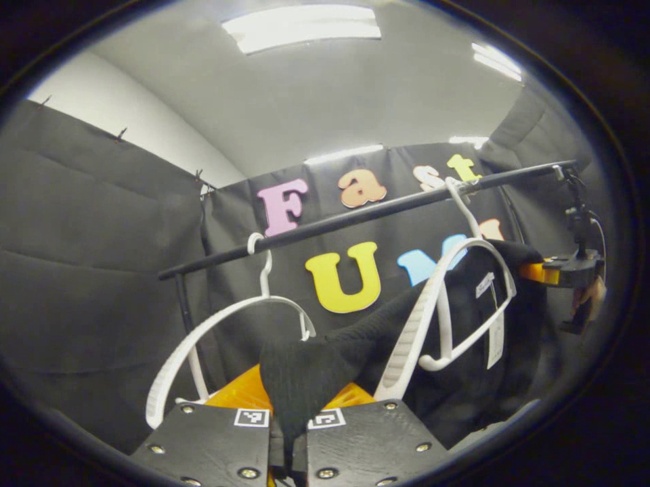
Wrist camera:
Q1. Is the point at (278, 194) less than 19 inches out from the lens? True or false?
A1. False

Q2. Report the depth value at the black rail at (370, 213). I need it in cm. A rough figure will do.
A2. Estimated at 26 centimeters.

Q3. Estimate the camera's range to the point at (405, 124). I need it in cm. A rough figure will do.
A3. About 223 centimeters.

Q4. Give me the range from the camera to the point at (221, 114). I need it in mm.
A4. Roughly 1634 millimeters.

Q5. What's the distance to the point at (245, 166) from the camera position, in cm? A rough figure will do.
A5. 247 centimeters, roughly.

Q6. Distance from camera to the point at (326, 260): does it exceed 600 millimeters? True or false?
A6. True

